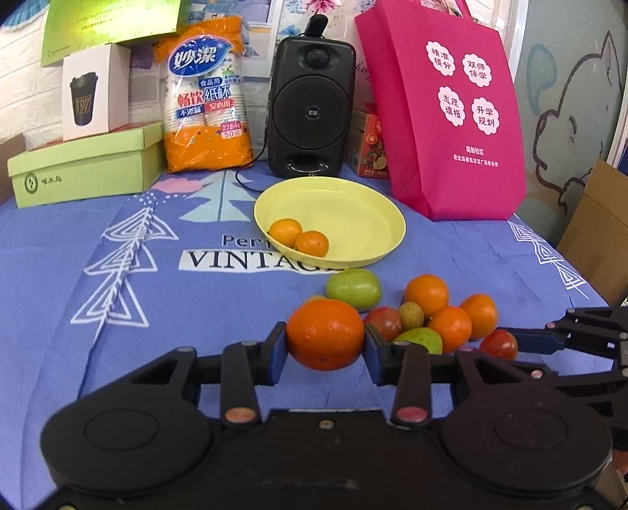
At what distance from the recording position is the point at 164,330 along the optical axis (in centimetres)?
21.2

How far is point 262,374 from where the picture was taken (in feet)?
0.321

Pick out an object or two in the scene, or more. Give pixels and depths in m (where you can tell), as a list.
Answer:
- black speaker (310, 106): 0.414 m
- cardboard box (596, 235)
- yellow plate (353, 204): 0.429 m
- green box (86, 169): 0.324 m
- pink bag (451, 110): 0.422 m

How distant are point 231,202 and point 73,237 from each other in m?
0.233

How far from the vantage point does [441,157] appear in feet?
1.366

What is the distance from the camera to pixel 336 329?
12.8cm

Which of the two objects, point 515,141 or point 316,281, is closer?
point 316,281

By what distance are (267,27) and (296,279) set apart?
1.570 feet

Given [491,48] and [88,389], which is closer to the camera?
[88,389]

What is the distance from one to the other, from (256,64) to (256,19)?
97mm

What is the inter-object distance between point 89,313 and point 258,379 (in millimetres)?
215

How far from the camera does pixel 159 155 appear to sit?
42.2 centimetres

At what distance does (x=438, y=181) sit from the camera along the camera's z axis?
1.368ft

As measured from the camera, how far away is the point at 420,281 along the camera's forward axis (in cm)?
26.8

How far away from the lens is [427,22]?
39.0cm

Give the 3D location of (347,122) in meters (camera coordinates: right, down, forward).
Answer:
(0.039, -0.224, 0.443)

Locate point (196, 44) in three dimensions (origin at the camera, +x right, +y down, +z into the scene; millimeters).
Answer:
(-207, -353, 349)

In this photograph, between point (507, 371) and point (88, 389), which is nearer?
point (507, 371)
